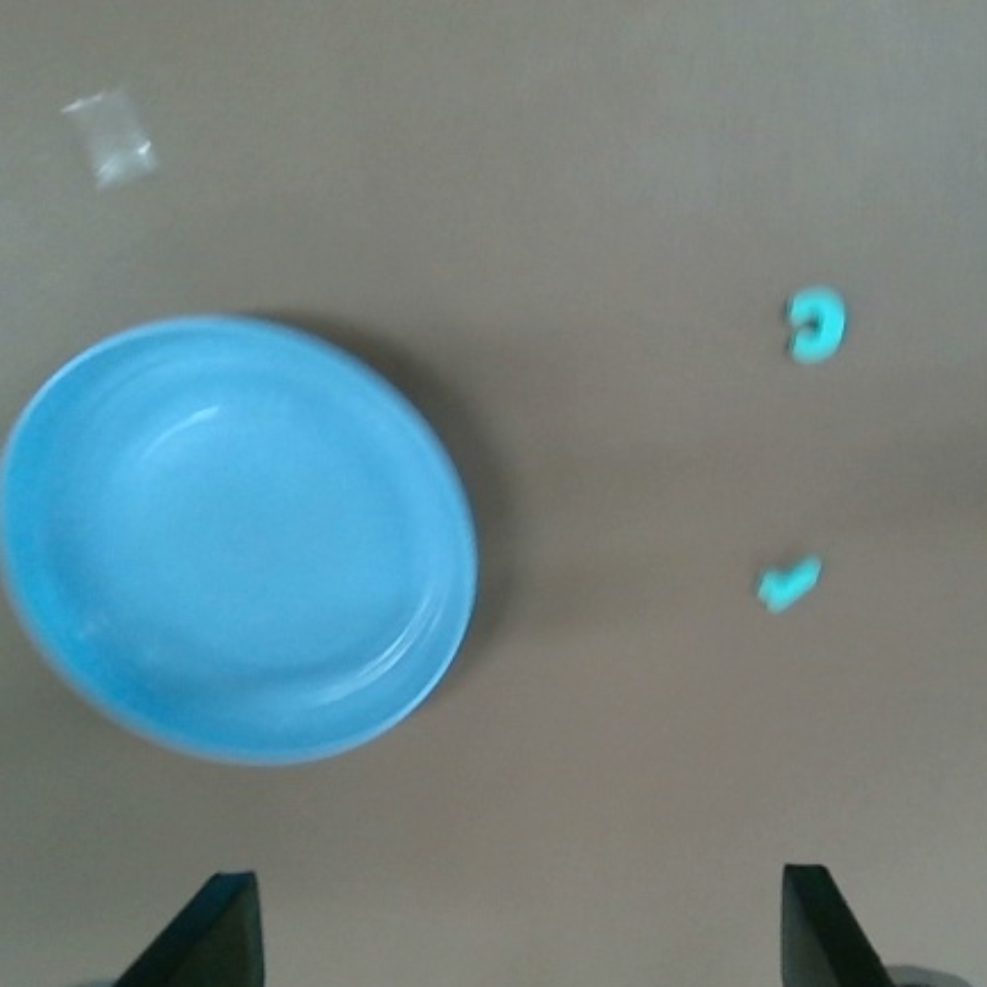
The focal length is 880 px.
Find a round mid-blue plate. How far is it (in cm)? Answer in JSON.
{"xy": [233, 540], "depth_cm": 38.9}
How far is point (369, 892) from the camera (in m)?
0.46
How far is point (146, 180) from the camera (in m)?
0.34
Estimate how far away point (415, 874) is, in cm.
46.1
